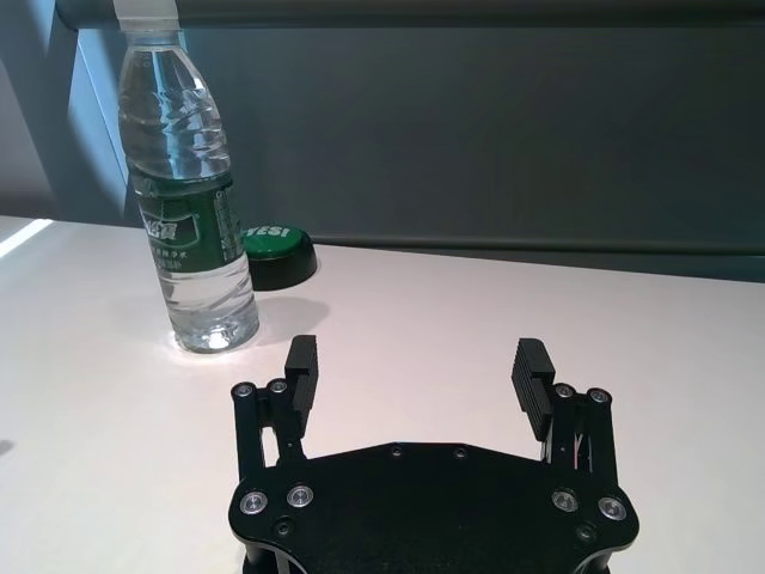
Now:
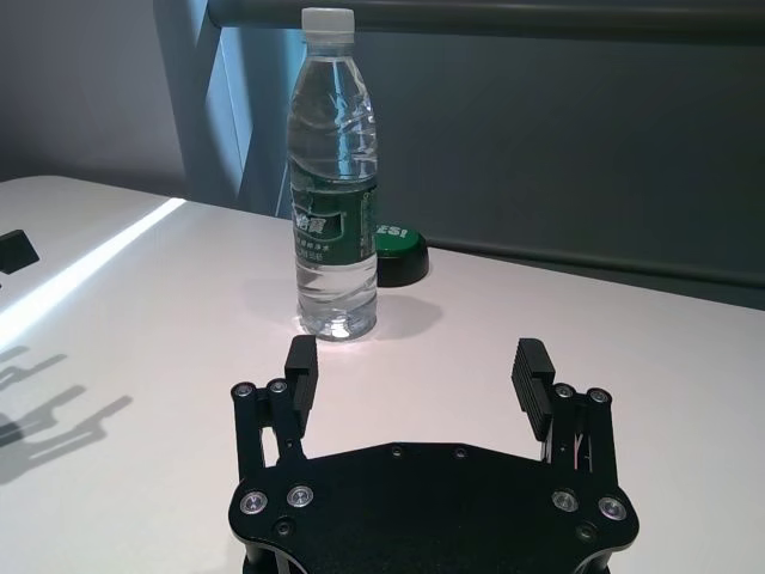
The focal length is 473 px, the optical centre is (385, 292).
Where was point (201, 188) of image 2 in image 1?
[75, 206]
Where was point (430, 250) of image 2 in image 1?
[317, 247]
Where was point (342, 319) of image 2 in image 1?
[220, 328]
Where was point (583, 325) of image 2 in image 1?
[470, 306]
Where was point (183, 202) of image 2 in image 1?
[50, 223]
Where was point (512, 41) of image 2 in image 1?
[393, 35]
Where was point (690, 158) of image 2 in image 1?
[571, 139]
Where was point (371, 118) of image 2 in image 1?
[213, 112]
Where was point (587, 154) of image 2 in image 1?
[479, 142]
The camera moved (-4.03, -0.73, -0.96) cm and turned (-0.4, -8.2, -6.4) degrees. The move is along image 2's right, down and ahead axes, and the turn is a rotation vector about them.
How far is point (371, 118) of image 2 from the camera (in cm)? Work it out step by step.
In image 1: (213, 112)
Lens distortion: small
Without the rotation = (213, 112) rotated by (0.4, 8.2, 6.4) degrees = (306, 101)
Disparity in x = 306 - 371 = -65 px
Pixels from centre = 306 - 385 = -79 px
Depth = (focal length * move right - pixels from centre * move ahead) / disparity = (473 * (-4.03) - (-79) * (-0.96)) / (-65) = (-1906.19 - 75.84) / (-65) = -1982.03 / (-65) = 30.5 cm
